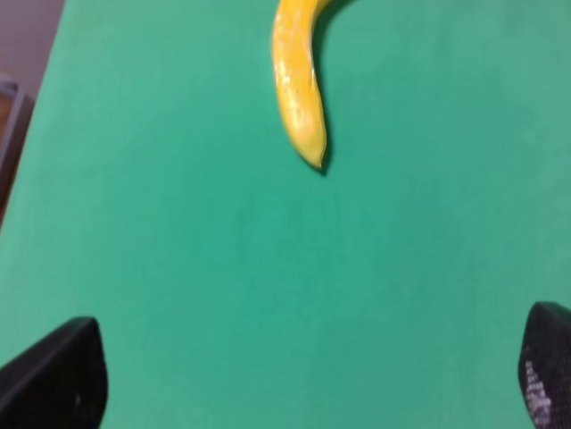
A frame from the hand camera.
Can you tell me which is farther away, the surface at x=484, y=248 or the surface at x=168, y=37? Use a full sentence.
Of the surface at x=484, y=248 and the surface at x=168, y=37, the one farther from the camera is the surface at x=168, y=37.
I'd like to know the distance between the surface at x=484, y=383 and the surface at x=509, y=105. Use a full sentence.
The surface at x=484, y=383 and the surface at x=509, y=105 are 21 cm apart.
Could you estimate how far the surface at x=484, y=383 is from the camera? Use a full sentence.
From where the picture was taken, the surface at x=484, y=383 is about 32 cm away.
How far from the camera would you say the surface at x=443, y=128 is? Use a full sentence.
The range from the camera to the surface at x=443, y=128 is 40 cm.
